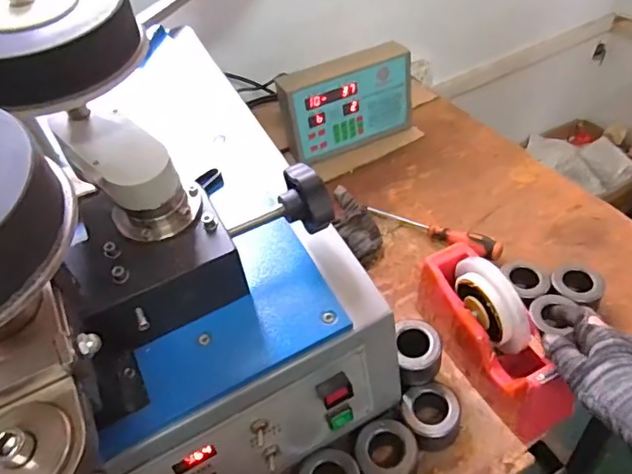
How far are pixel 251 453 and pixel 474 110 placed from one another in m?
1.224

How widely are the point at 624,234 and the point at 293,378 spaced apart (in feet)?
1.719

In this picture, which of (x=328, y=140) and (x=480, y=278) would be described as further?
(x=328, y=140)

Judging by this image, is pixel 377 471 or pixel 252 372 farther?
pixel 377 471

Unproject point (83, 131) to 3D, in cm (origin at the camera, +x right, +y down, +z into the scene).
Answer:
(-18.8, -8.7, 42.1)

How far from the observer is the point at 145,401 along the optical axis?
1.359 feet

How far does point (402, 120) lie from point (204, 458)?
0.672 metres

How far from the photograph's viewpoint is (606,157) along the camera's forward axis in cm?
143.2

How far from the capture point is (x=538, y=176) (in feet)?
2.617

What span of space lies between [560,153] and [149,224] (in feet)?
4.658

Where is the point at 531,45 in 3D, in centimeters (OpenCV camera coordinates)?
(60.9, -54.1, 138.8)

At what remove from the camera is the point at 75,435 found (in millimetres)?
281

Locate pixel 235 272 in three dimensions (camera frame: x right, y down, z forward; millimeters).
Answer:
(-68, 30, 446)

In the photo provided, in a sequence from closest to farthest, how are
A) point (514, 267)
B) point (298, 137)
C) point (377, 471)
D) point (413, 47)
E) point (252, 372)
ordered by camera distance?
point (252, 372) → point (377, 471) → point (514, 267) → point (298, 137) → point (413, 47)

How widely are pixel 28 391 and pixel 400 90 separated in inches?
28.90

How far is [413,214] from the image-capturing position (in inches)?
30.65

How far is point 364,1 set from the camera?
3.386 ft

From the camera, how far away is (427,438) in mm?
527

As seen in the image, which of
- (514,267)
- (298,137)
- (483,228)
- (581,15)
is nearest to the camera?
(514,267)

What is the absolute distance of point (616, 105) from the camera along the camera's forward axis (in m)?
1.524

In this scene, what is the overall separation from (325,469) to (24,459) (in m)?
0.334

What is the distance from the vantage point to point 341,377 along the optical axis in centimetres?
46.4

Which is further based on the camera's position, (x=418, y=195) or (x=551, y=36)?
(x=551, y=36)
